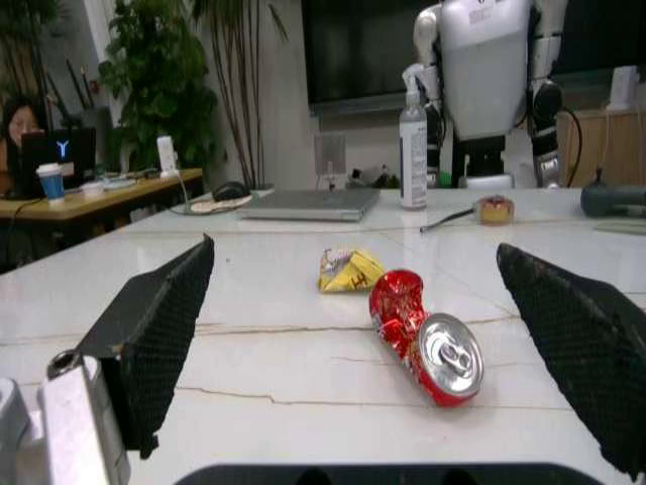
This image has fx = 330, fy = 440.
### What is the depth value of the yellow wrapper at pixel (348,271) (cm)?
41.9

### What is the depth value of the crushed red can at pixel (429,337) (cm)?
26.2

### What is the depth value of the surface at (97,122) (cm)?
308.1

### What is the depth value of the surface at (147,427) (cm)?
7.7

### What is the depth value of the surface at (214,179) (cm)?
325.6

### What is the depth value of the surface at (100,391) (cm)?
6.6

